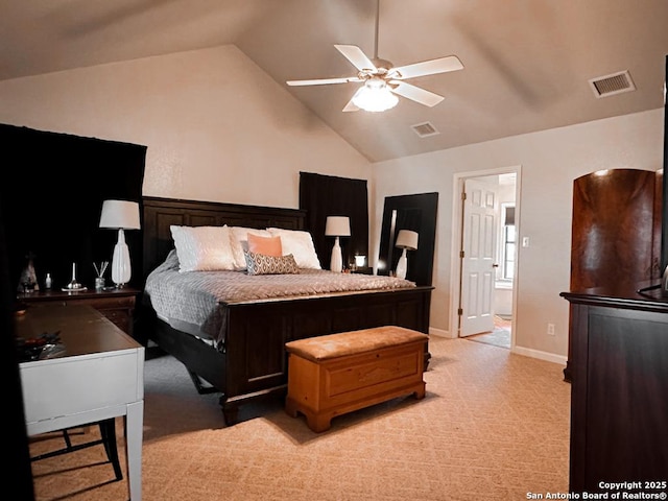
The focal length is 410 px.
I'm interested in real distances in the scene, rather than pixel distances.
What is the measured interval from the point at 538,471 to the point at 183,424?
2092 mm

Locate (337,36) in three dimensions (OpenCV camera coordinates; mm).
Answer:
(36, -2138, 4051)

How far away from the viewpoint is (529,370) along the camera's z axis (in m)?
3.89

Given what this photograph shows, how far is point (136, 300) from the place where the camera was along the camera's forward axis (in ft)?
13.0

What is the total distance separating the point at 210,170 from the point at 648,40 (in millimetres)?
4117

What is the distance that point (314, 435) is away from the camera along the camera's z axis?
8.14 ft

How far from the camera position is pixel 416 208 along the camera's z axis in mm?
5492

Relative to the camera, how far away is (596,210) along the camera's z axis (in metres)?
3.48

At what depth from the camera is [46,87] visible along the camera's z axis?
3.62 m

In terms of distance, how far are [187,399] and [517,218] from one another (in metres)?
3.73

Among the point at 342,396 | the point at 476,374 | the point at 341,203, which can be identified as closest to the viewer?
the point at 342,396

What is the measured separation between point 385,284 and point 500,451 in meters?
1.54

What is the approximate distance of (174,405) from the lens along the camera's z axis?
2.89m

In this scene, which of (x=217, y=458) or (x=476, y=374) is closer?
(x=217, y=458)

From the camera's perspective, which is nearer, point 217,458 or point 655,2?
point 217,458

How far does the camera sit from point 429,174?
539 cm

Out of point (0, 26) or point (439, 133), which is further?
point (439, 133)

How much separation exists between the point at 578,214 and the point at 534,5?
1.76 m

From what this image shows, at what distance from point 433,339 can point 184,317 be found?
10.4 feet

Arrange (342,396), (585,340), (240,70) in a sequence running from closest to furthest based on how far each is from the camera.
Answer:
(585,340) < (342,396) < (240,70)

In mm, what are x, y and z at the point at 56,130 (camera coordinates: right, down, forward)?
(-2506, -1081, 3674)

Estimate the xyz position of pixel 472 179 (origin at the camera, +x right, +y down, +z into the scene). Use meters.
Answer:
(1.75, -0.90, 5.14)

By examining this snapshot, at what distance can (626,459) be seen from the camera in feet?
4.30
